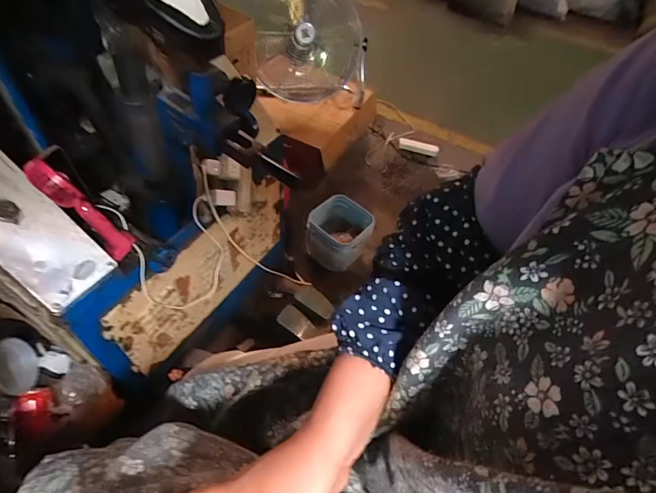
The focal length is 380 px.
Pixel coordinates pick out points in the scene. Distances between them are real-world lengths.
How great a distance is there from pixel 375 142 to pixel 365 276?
809 mm

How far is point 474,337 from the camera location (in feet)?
0.876

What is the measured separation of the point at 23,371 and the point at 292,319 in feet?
2.261

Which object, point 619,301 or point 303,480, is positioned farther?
point 303,480

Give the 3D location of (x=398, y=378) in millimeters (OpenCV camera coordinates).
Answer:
(56, 105, 307)

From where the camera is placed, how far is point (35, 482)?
1.276ft

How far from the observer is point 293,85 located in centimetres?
181.8

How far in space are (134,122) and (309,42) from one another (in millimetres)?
1035

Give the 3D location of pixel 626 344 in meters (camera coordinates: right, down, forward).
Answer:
(0.128, 0.042, 0.166)

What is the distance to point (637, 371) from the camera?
0.522ft

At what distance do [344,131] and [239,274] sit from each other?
3.587 ft

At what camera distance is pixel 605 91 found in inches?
8.69

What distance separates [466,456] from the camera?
267mm

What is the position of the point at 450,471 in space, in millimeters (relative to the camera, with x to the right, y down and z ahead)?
(70, 128, 220)

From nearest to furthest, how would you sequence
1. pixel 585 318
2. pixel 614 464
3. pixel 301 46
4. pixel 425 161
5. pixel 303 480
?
pixel 614 464 → pixel 585 318 → pixel 303 480 → pixel 301 46 → pixel 425 161

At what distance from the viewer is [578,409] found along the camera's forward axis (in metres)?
0.183

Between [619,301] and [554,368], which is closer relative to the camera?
[619,301]

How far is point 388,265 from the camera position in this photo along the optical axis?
380 mm

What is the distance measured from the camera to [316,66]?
1726 millimetres

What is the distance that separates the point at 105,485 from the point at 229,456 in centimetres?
12.1

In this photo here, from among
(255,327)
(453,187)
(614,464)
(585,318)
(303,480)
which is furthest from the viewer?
(255,327)

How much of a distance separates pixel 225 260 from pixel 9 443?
543 millimetres

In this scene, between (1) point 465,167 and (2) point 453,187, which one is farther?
(1) point 465,167
